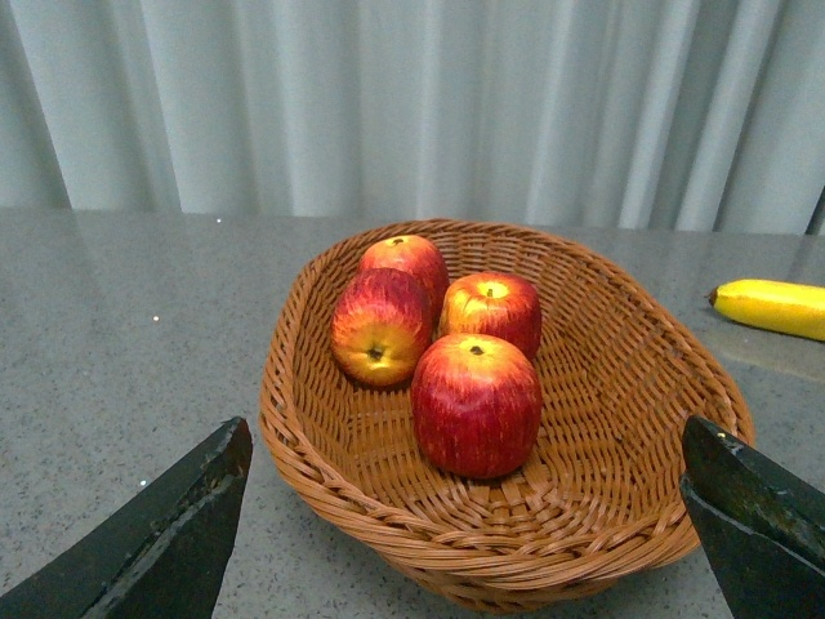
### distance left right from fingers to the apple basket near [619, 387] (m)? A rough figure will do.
To line the gripper up with the apple basket near [619, 387], it needs to move 0.12 metres right.

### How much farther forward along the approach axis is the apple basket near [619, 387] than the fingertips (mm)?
The axial distance from the jaws to the apple basket near [619, 387] is 177 millimetres.

